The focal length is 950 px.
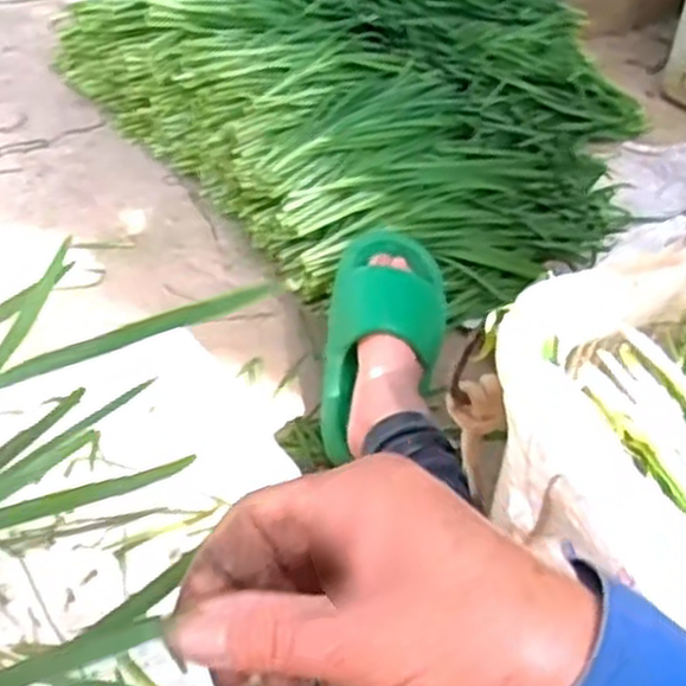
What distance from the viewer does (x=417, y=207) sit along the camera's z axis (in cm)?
109.6

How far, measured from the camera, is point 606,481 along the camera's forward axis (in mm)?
528

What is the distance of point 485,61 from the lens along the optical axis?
3.870 feet

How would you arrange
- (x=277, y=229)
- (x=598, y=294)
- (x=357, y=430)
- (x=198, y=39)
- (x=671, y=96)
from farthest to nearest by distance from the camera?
1. (x=671, y=96)
2. (x=198, y=39)
3. (x=277, y=229)
4. (x=357, y=430)
5. (x=598, y=294)

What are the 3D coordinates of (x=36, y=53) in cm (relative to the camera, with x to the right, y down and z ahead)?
(-46.4, -43.7, 141.2)

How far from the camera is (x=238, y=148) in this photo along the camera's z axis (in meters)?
1.055

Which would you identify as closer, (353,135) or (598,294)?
(598,294)

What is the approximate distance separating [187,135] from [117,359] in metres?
0.459

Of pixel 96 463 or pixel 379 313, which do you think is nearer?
pixel 96 463

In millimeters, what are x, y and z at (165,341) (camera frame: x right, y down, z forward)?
(-154, -1, 813)

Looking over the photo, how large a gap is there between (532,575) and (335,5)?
1009 mm

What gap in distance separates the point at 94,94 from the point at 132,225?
9.70 inches

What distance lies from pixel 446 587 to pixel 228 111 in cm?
89.6

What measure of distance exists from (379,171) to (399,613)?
87.9 centimetres

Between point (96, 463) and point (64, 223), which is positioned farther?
point (64, 223)

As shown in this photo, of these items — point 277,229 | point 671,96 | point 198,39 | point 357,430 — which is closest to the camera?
point 357,430

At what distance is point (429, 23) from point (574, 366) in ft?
2.468

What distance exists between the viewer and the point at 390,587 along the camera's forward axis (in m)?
0.256

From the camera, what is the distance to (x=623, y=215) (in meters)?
1.225

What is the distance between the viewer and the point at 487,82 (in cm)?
113.1

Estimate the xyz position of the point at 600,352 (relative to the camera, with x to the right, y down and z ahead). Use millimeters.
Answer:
(161, 6, 599)

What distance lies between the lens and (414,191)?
1.103 meters

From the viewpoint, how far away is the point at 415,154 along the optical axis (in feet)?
3.658
